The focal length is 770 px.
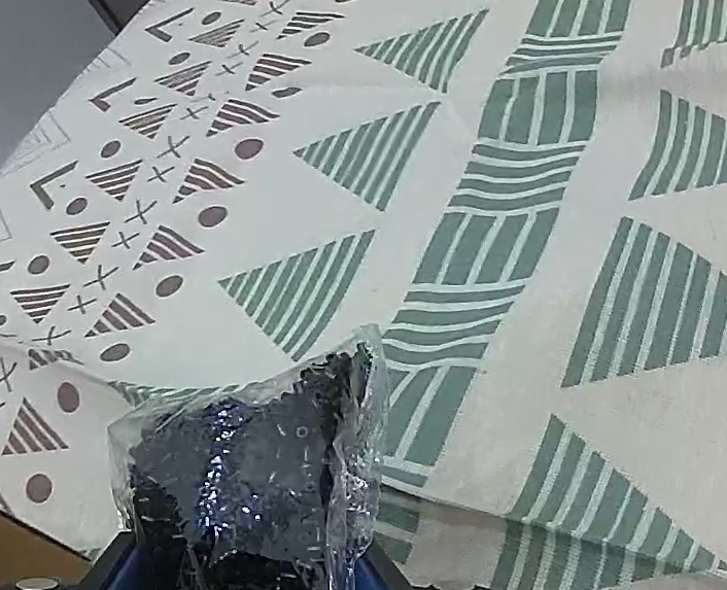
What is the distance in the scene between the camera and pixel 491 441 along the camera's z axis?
0.238 metres

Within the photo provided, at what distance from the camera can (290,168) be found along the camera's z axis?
0.393m

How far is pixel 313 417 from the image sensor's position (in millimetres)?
135

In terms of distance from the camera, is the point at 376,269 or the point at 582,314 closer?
the point at 582,314

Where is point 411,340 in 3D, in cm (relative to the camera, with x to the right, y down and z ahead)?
(1.8, 1.7, 29.0)

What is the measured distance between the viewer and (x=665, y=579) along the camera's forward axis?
192mm

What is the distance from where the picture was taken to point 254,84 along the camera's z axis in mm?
459

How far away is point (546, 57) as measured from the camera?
36.1cm

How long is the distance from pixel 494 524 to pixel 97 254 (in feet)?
0.992

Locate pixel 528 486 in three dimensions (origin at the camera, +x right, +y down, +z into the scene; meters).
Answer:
(0.051, 0.057, 0.224)

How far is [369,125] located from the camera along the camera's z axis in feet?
1.266

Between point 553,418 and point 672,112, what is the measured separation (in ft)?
0.495

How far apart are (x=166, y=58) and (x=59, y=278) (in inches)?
7.71

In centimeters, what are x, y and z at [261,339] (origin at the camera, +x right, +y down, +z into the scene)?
(-4.4, 1.9, 32.9)

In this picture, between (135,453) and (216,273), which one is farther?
(216,273)

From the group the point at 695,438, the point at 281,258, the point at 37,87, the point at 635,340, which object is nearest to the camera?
the point at 695,438

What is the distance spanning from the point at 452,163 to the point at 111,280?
199 mm

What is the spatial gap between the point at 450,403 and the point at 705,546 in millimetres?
97

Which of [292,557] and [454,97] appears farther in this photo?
[454,97]

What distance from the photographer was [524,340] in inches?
10.09

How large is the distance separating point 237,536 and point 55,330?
0.317 metres

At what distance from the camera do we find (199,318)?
35.6cm

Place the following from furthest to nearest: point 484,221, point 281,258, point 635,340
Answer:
point 281,258, point 484,221, point 635,340
